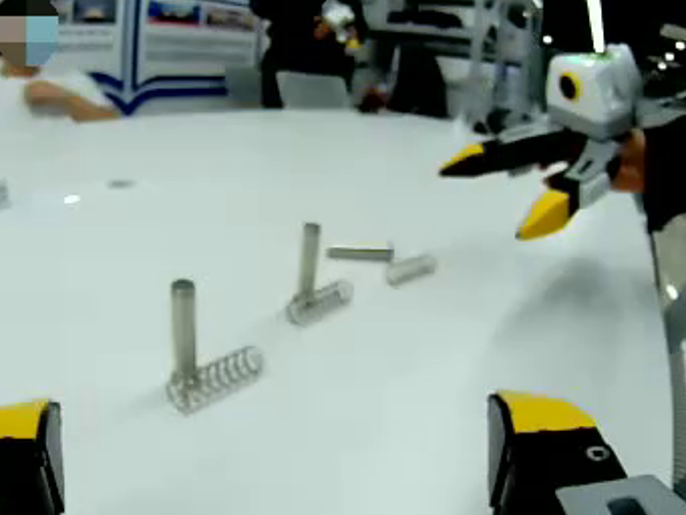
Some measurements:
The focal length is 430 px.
pixel (461, 159) range from camera ... 371 mm
pixel (477, 473) observed depth ... 175 mm
spatial distance pixel (33, 427) to pixel (477, 473) ... 178 mm
